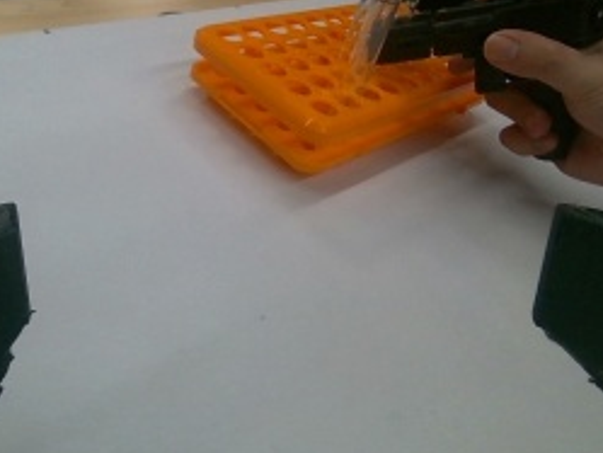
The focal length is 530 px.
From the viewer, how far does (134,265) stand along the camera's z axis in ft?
0.814

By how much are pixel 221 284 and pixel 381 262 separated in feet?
0.322

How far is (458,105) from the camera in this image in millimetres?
434

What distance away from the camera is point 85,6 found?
462 millimetres

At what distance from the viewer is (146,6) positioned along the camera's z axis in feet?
1.630

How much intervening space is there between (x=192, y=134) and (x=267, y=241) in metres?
0.099

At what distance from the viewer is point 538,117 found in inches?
14.12

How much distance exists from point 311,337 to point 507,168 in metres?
0.255

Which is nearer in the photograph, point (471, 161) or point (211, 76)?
point (211, 76)

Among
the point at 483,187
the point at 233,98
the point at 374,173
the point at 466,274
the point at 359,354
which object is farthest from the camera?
the point at 483,187

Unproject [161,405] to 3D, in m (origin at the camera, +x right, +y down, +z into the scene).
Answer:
(-0.056, 0.071, 0.204)

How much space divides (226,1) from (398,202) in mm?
339

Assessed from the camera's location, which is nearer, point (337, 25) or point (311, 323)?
point (311, 323)

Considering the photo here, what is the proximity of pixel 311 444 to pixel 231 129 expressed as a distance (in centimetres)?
21.4

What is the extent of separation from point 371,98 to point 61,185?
204mm

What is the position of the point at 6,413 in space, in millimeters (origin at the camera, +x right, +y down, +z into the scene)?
(-108, 69, 180)

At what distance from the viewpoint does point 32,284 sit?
22.2cm

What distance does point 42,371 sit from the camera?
19.6cm

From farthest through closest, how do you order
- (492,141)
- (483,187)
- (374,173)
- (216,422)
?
(492,141)
(483,187)
(374,173)
(216,422)

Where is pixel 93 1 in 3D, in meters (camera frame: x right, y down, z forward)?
(-0.199, -0.216, 0.474)

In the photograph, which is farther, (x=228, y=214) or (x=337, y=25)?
(x=337, y=25)

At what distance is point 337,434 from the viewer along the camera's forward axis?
22.3 centimetres

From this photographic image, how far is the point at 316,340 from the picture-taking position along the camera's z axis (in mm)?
254
